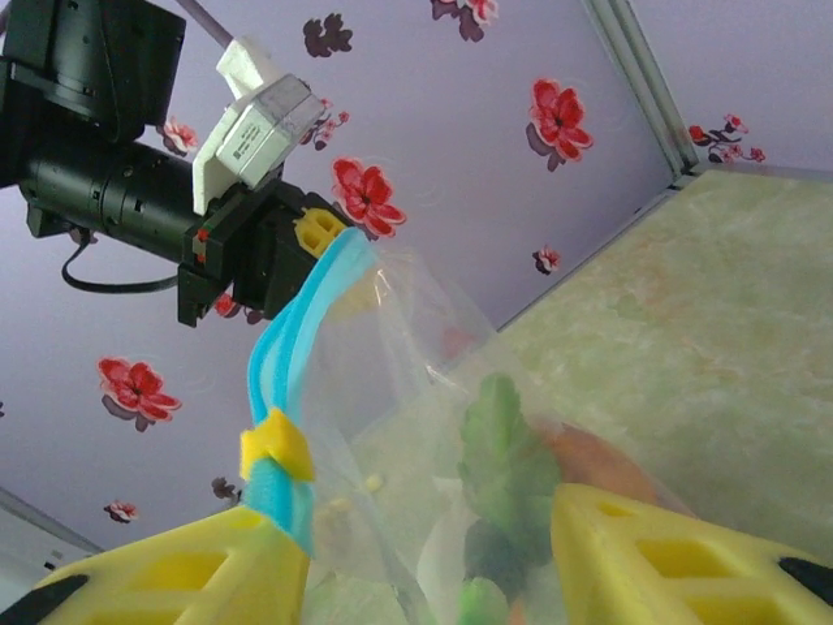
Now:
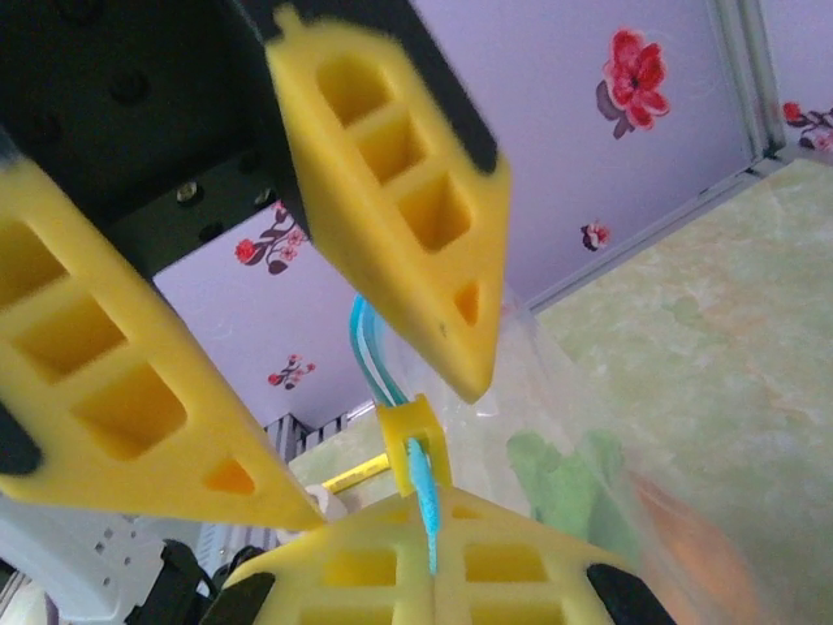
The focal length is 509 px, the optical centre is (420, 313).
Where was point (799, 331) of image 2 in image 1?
[722, 305]
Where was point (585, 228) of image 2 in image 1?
[536, 254]
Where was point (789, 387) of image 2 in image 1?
[718, 352]
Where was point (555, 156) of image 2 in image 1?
[498, 192]
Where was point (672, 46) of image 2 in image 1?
[587, 89]
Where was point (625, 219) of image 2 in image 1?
[571, 242]
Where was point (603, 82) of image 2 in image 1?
[530, 124]
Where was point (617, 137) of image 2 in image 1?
[551, 170]
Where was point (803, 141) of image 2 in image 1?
[712, 156]
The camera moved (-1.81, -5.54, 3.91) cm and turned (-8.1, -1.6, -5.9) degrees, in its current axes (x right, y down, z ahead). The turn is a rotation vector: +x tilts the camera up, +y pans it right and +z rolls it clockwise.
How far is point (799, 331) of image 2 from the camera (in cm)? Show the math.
In image 1: (722, 305)
Lens distortion: small
Without the rotation = (722, 305) rotated by (8.1, 1.6, 5.9) degrees = (747, 265)
Shift in y = 265 − 331 = -66 px
Pixels from centre = 265 − 313 = -48 px
Depth = (focal length × move down − pixels from centre × move ahead) ÷ shift = (509 × (-5.54) − (-48) × 3.91) ÷ (-66) = (-2819.86 − (-187.68)) ÷ (-66) = -2632.18 ÷ (-66) = 39.9 cm
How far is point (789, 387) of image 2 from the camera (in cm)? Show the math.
In image 1: (718, 352)
Lens distortion: small
Without the rotation = (718, 352) rotated by (8.1, 1.6, 5.9) degrees = (734, 312)
Shift in y = 312 − 387 = -75 px
Pixels from centre = 312 − 313 = -1 px
Depth = (focal length × move down − pixels from centre × move ahead) ÷ shift = (509 × (-5.54) − (-1) × 3.91) ÷ (-75) = (-2819.86 − (-3.91)) ÷ (-75) = -2815.95 ÷ (-75) = 37.5 cm
